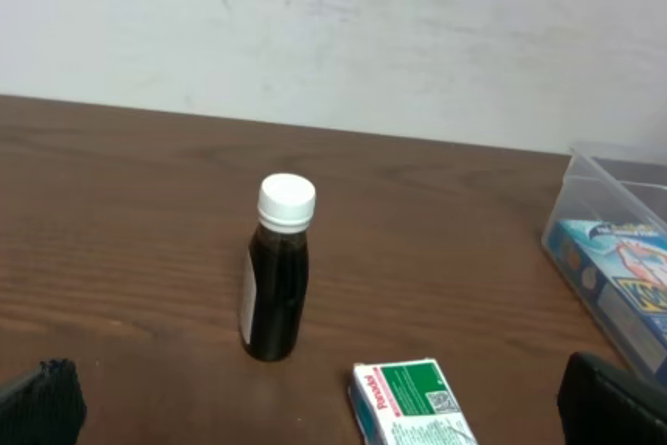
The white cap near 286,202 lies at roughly 258 millimeters from the camera.
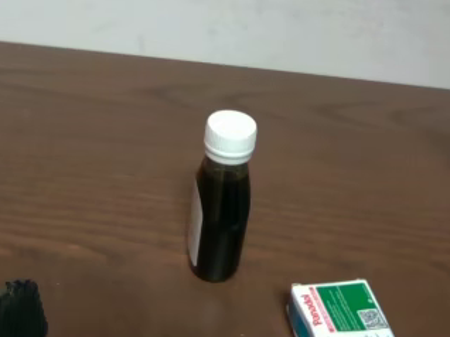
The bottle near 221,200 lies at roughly 277 millimeters from the camera.
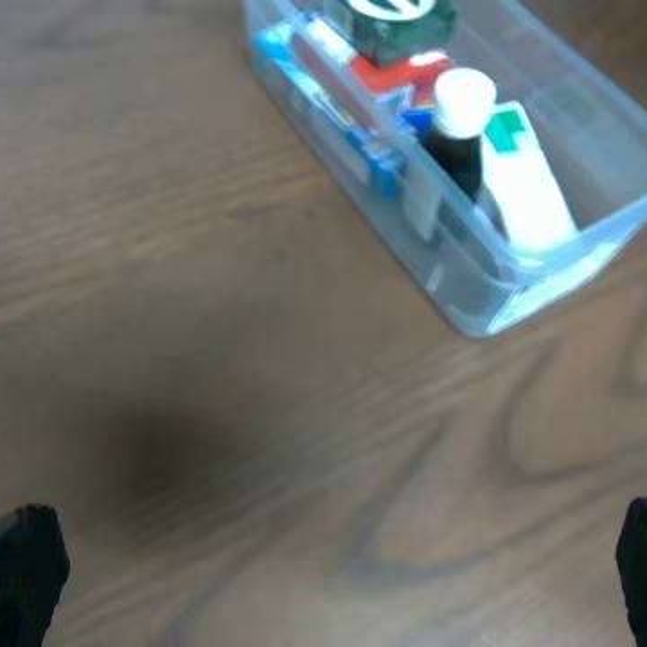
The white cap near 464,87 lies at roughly 293 millimeters from the camera.
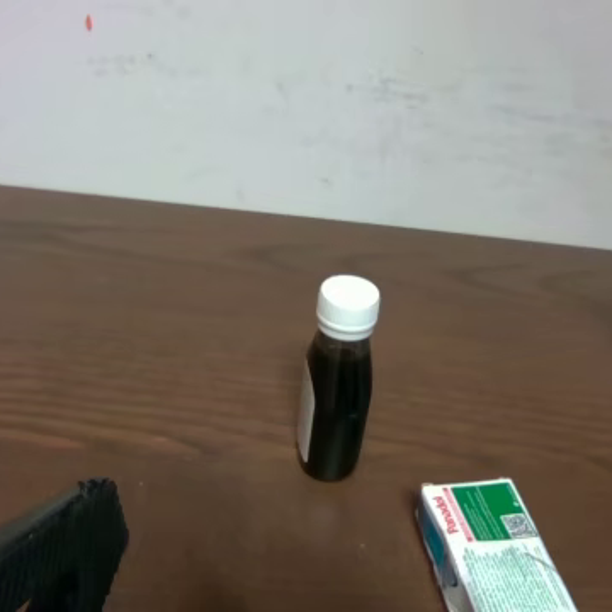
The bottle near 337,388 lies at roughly 276 millimeters from the camera.
